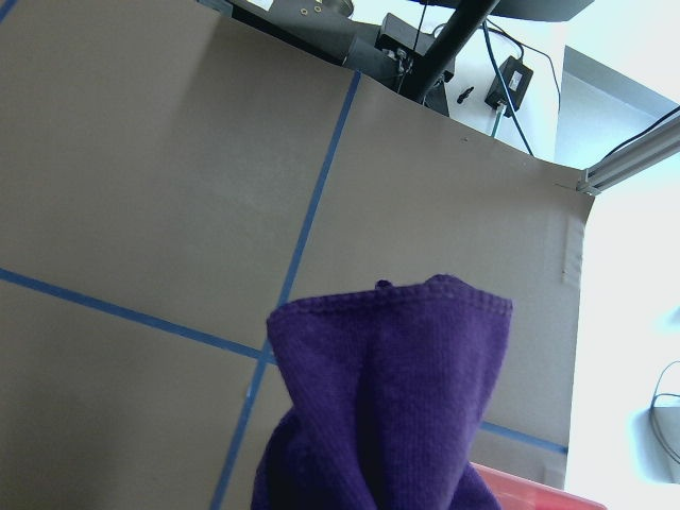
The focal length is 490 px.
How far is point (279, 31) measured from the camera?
2.219ft

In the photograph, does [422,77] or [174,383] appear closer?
[174,383]

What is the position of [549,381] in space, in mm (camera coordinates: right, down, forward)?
(266, 164, 626)

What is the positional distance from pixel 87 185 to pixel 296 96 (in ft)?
0.897

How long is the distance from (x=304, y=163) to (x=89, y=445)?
37.9 centimetres

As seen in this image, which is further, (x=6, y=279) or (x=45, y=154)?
(x=45, y=154)

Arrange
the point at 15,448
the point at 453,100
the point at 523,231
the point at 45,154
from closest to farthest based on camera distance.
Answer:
the point at 15,448 < the point at 45,154 < the point at 523,231 < the point at 453,100

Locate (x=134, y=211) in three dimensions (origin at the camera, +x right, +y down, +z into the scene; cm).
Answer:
(-22.2, -4.5, 52.8)

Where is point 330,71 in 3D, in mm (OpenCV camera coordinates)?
(-14, -245, 662)

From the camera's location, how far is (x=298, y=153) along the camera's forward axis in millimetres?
611

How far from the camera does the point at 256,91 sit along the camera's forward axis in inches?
24.31

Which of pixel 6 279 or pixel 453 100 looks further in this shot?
pixel 453 100

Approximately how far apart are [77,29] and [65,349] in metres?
0.368

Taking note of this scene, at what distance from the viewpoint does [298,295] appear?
1.831 feet

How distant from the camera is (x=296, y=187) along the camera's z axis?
0.598 metres

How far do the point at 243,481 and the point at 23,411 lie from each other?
21.2cm

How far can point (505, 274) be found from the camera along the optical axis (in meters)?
0.654

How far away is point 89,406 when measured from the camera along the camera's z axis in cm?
46.1

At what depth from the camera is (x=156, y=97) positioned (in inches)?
22.61

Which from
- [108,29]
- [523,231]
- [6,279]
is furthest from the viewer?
[523,231]

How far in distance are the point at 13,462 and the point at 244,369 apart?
215 millimetres

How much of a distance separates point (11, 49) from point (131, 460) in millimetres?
458

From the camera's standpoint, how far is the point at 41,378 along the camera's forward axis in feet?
1.494
